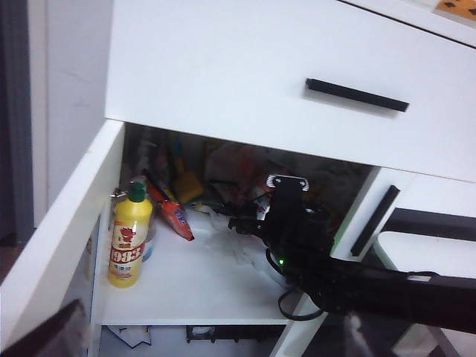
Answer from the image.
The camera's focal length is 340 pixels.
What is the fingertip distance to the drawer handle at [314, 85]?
14.1 inches
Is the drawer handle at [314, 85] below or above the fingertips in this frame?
above
